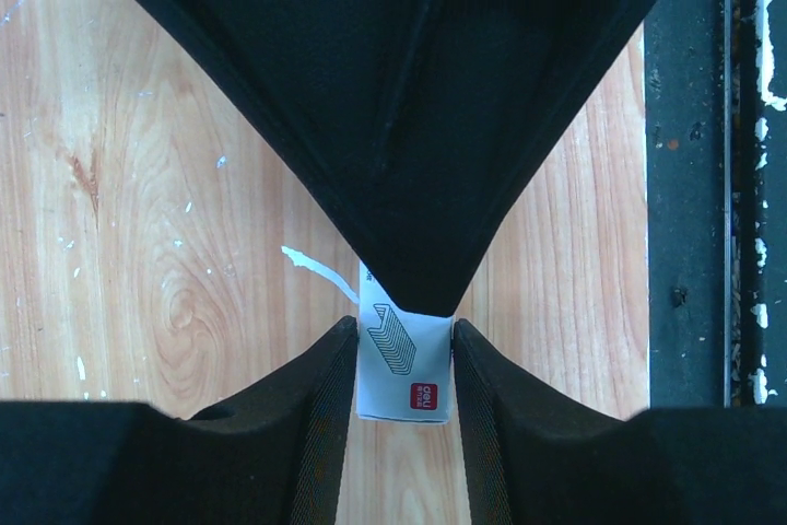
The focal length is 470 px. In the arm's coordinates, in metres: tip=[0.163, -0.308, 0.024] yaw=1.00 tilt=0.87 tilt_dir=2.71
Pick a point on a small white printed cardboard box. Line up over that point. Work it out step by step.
Small white printed cardboard box: pixel (402, 360)
Spot straight below the gripper: (404, 325)
Offset right in the picture ≈ 0.000 m
Offset up in the picture ≈ -0.009 m
Picture right, in the arm's axes = (cos(yaw), sin(yaw)) = (cos(1.00), sin(1.00)) = (0.540, 0.841)
Picture up, in the arm's axes = (-sin(yaw), cos(yaw)) = (-0.841, 0.540)
Move = offset right × picture right + offset up × picture up = 0.000 × (0.540, 0.841) + (-0.009) × (-0.841, 0.540) = (0.008, -0.005) m
Target = tip + move = (0.163, -0.308) + (0.008, -0.005) = (0.171, -0.313) m
Distance to move = √(0.008² + (-0.005)²) = 0.009 m
Lined up to begin with (within 0.02 m)? 0.009 < 0.02, so yes
